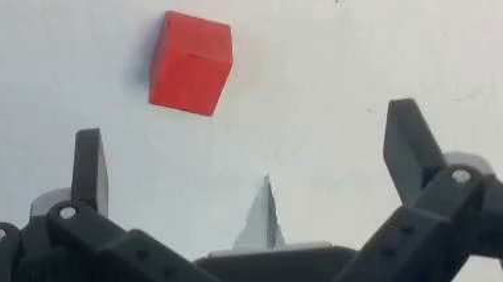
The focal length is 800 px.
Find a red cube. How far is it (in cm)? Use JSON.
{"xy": [189, 63], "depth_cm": 55.7}
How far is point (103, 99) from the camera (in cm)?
64.2
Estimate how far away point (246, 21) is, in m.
0.590
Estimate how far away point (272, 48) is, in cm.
60.5
